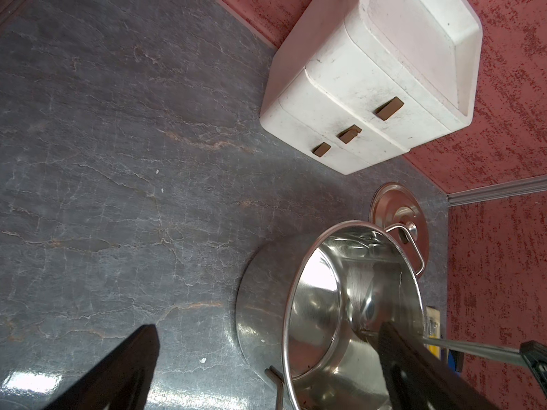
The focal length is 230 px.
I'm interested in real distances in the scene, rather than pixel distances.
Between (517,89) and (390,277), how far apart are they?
0.477 metres

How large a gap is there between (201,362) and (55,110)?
1.288 feet

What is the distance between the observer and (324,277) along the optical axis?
1.616 feet

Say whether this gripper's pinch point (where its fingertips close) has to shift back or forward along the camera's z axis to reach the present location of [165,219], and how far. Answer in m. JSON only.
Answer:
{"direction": "forward", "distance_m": 0.258}

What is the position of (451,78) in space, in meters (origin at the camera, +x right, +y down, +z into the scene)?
(0.305, -0.203, 0.400)

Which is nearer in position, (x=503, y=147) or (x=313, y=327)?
(x=313, y=327)

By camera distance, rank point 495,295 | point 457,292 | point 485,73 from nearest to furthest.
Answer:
point 485,73, point 495,295, point 457,292

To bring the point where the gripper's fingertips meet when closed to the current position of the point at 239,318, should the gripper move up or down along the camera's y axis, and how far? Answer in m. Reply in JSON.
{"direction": "down", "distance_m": 0.120}

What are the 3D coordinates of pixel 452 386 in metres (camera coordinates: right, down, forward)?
(0.048, 0.046, 0.063)

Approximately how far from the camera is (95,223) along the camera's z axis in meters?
0.308

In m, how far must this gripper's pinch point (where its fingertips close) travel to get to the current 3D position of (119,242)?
0.309

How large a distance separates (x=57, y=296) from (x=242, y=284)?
24.0 cm

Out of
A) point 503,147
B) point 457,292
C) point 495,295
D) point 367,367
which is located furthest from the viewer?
point 457,292

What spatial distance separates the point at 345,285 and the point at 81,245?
0.466 meters

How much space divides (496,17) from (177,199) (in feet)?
2.021

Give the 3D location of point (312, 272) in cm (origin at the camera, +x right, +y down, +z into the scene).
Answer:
(8.1, 13.1, 47.9)

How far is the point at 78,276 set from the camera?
290mm

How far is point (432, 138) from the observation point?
1.353 ft

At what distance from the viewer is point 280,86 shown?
0.420 meters

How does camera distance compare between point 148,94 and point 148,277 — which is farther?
point 148,94

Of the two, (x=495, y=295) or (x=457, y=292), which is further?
(x=457, y=292)

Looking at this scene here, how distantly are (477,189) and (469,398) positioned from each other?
99.3 cm

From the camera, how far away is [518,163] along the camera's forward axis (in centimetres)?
66.7

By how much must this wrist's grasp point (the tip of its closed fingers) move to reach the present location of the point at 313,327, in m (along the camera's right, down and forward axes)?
(0.080, 0.177, 0.363)

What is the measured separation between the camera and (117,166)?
0.332 meters

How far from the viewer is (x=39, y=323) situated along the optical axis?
10.43 inches

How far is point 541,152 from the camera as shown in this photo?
61.5 cm
